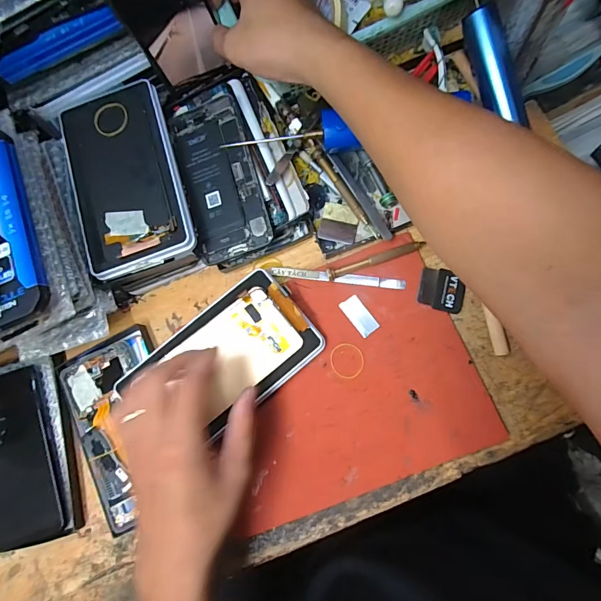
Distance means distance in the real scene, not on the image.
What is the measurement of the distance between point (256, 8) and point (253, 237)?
177 mm

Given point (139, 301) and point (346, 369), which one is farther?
point (139, 301)

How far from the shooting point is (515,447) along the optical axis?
33.4cm

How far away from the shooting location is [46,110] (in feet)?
1.252

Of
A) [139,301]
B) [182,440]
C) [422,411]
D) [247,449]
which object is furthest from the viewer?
[139,301]

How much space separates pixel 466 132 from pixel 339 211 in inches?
6.71

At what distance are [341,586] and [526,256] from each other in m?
0.324

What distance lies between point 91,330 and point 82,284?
51 mm

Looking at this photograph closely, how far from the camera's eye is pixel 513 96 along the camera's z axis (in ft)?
1.098

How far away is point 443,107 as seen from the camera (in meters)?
0.237

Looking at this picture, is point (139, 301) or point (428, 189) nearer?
point (428, 189)

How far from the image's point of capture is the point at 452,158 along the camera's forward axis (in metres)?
0.225

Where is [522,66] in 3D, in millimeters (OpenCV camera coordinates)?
(194, -204, 340)

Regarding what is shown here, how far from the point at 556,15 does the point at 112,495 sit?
548 millimetres

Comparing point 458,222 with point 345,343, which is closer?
point 458,222

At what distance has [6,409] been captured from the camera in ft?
1.465

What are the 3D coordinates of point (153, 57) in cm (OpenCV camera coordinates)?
(-13.7, -22.5, 36.1)

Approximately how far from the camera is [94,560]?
0.367 meters

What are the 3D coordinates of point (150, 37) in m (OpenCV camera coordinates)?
(-0.133, -0.234, 0.347)

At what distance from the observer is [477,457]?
13.24 inches

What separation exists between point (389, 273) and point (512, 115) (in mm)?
170

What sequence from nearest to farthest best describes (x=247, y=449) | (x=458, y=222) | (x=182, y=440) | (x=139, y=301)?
(x=458, y=222), (x=182, y=440), (x=247, y=449), (x=139, y=301)

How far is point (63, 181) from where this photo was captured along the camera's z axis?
378 mm
